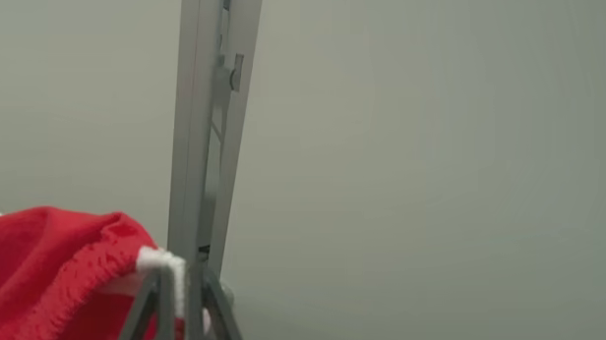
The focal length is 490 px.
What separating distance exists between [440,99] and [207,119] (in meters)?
0.22

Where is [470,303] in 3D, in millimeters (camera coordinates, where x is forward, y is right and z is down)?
(499, 155, 127)

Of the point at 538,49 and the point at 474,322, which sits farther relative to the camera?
the point at 474,322

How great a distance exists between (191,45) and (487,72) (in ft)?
0.85

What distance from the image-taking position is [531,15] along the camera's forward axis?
1.381ft

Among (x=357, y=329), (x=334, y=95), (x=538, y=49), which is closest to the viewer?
(x=538, y=49)

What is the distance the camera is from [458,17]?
43.5 centimetres

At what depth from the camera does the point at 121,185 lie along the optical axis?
22.19 inches

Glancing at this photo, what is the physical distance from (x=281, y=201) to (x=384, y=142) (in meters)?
0.12

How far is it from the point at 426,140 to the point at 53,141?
406mm

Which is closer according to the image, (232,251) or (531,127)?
(531,127)

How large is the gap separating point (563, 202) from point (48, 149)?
52.4 centimetres

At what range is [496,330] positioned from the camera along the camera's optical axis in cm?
49.9

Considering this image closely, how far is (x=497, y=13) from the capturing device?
16.81 inches

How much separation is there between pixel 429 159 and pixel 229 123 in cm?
19.3

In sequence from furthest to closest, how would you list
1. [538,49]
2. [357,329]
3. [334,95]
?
[357,329] → [334,95] → [538,49]

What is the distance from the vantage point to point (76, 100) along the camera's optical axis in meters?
0.52

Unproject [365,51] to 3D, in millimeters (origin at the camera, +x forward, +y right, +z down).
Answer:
(464, 49, -101)

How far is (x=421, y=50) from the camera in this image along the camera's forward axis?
450 millimetres

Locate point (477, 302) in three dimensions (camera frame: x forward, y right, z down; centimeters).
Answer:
(49.7, 16.0, 12.5)

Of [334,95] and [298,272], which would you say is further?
[298,272]

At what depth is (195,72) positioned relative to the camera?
19.80 inches

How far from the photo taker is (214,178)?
54.1cm
